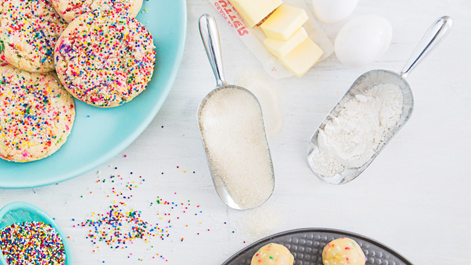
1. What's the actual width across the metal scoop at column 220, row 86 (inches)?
about 2.2 in
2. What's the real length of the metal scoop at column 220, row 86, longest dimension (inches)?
about 6.9 in
